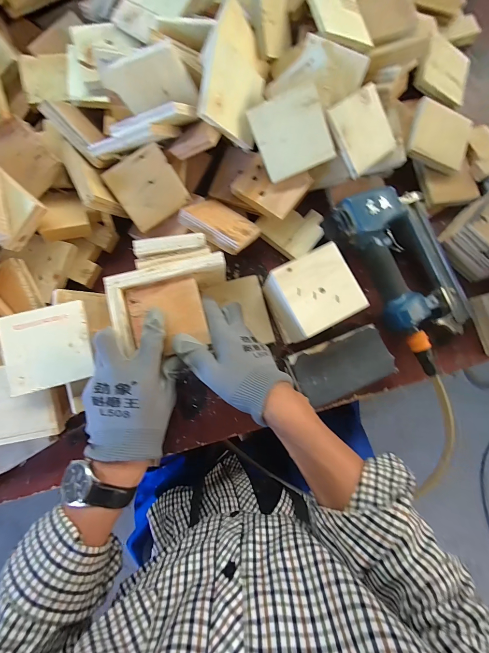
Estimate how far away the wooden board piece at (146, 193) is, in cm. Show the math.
Endpoints: (126, 156), (168, 218)
Real size ≈ 10.0 cm
Apparent size = √((168 - 126)² + (218 - 156)²) = 75 px
Focal length ≈ 290 px
Distance from the camera = focal length · real size / apparent size = 290 · 10.0 / 75 = 38.7 cm
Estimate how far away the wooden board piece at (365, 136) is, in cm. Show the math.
Endpoints: (348, 96), (375, 166)
Real size ≈ 10.4 cm
Apparent size = √((375 - 348)² + (166 - 96)²) = 75 px
Distance from the camera = focal length · real size / apparent size = 290 · 10.4 / 75 = 40.2 cm
